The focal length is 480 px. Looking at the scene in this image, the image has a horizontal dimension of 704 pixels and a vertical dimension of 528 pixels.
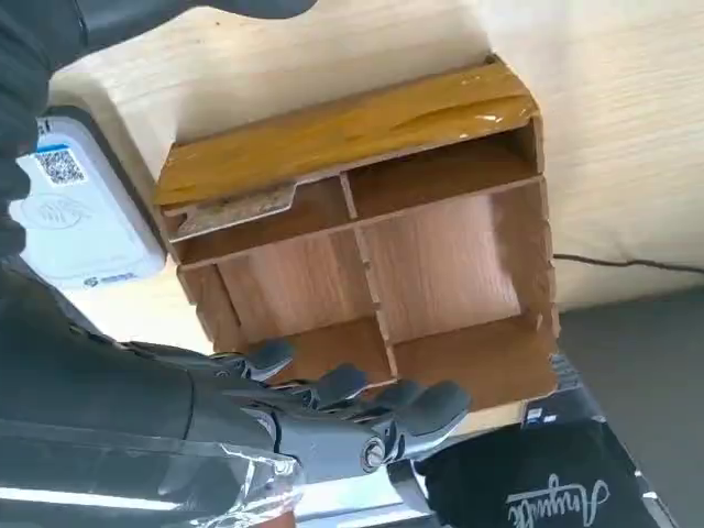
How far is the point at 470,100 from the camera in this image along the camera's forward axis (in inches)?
9.82

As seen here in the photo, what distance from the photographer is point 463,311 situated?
1.106 feet

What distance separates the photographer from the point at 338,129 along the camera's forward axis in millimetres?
263

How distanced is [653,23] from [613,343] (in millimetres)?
275

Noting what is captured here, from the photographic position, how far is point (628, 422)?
1.210 feet

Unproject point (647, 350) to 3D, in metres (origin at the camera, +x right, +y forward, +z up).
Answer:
(0.265, 0.426, -0.077)

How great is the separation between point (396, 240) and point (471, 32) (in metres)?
0.130

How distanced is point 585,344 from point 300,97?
343 mm

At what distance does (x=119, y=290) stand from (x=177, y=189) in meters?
0.171

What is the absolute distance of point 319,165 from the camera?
0.249 m

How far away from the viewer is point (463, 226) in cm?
31.1

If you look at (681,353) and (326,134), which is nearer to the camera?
(326,134)

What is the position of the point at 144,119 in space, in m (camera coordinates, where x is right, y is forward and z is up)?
(-0.126, 0.287, 0.088)

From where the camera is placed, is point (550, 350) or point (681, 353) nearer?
point (550, 350)

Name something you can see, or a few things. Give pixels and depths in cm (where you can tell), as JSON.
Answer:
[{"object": "white card sensor", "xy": [81, 220], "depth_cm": 29.6}, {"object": "box", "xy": [374, 253]}]

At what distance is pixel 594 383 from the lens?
16.02 inches

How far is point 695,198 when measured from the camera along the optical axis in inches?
15.40

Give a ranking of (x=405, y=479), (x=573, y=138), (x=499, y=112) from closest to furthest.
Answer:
(x=499, y=112)
(x=573, y=138)
(x=405, y=479)
